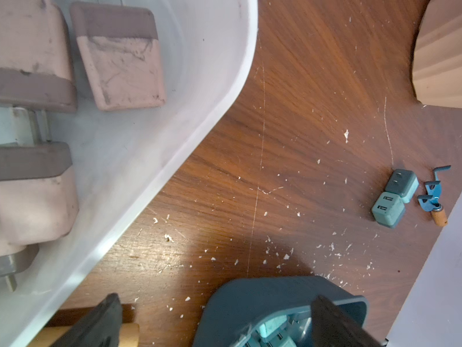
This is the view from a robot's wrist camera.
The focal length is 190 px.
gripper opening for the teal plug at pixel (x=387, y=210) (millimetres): 48
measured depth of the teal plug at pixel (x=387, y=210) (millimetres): 310
